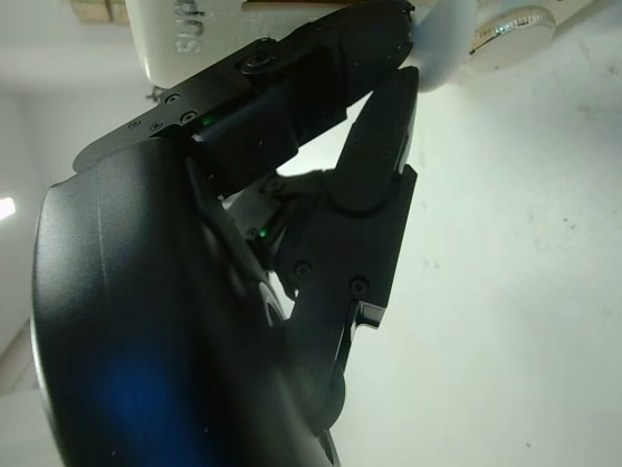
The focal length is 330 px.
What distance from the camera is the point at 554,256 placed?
0.150 meters

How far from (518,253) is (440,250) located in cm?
5.2

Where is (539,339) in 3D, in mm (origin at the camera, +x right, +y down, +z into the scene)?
(109, 50, 165)

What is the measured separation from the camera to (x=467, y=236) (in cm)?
19.2

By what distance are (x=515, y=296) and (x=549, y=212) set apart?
47 millimetres

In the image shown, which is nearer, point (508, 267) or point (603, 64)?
point (603, 64)

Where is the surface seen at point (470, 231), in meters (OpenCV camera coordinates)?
(0.088, -0.001, 0.189)

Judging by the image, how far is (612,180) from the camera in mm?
124

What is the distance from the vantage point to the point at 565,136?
13.5cm

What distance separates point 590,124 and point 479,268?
8.7 centimetres

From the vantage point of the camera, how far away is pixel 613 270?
5.12 inches

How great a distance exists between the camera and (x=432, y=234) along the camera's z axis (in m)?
0.216

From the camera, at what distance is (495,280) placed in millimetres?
182

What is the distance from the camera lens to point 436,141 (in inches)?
7.83

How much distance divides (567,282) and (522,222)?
3.1 centimetres

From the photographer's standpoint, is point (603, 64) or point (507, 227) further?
point (507, 227)
